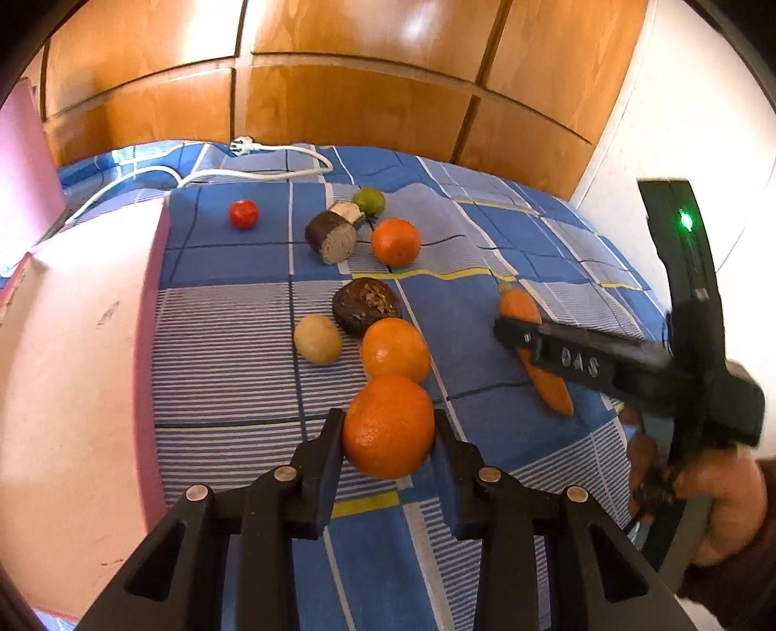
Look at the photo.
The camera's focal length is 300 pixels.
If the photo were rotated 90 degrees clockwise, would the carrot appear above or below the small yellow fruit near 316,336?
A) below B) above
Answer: A
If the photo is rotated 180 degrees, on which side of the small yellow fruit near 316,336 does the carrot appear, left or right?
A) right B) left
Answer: B
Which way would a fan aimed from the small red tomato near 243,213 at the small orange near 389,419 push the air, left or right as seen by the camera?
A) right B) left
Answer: A
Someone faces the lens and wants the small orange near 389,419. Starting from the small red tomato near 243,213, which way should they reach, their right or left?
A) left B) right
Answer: A
